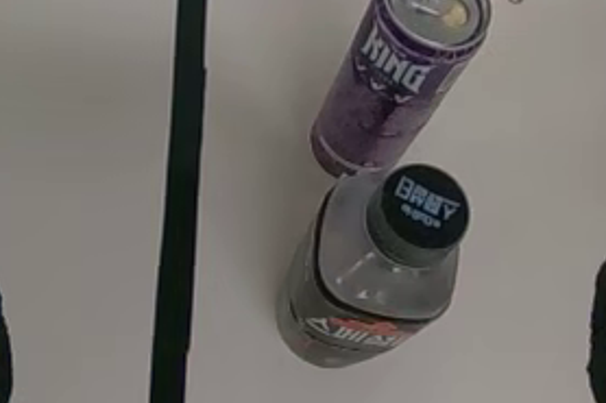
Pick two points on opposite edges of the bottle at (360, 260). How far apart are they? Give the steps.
Real size ≈ 7.2 cm
Edge pixels: (303, 238), (450, 295)
Size in pixels = √((450 - 303)² + (295 - 238)²) = 158 px
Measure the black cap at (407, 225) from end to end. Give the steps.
Real size ≈ 4.1 cm
Edge pixels: (382, 251), (452, 180)
Size in pixels = √((452 - 382)² + (251 - 180)²) = 100 px
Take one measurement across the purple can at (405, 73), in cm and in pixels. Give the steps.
Real size ≈ 5.1 cm
Edge pixels: (352, 47), (444, 92)
Size in pixels = √((444 - 352)² + (92 - 47)²) = 102 px
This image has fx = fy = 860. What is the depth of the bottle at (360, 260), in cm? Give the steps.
Distance from the camera = focal length · real size / size in pixels = 860 · 7.2 / 158 = 39.2 cm
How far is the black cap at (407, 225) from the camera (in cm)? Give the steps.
Distance from the camera = focal length · real size / size in pixels = 860 · 4.1 / 100 = 35.3 cm
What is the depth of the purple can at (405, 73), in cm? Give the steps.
Distance from the camera = focal length · real size / size in pixels = 860 · 5.1 / 102 = 43.0 cm
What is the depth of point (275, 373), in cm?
47.4
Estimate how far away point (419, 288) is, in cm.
37.1
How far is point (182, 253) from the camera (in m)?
0.484
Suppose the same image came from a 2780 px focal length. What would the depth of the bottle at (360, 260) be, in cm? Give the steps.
Distance from the camera = focal length · real size / size in pixels = 2780 · 7.2 / 158 = 126.7 cm
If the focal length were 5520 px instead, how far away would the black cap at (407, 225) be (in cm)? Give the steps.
Distance from the camera = focal length · real size / size in pixels = 5520 · 4.1 / 100 = 226.3 cm
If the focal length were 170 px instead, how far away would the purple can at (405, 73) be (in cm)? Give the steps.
Distance from the camera = focal length · real size / size in pixels = 170 · 5.1 / 102 = 8.5 cm
